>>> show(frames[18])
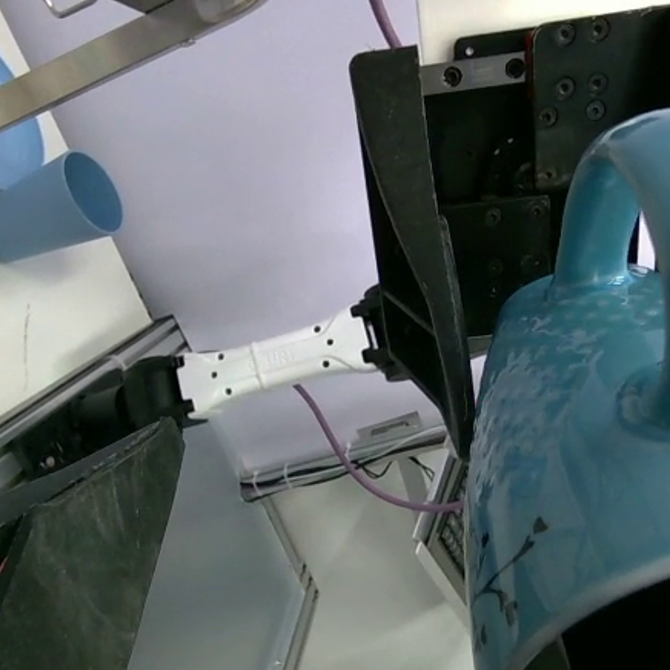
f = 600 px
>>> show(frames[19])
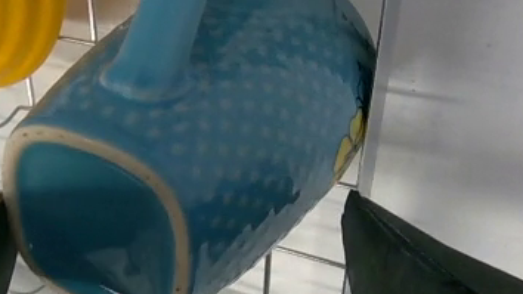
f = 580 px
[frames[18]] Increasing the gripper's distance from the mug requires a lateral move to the left.
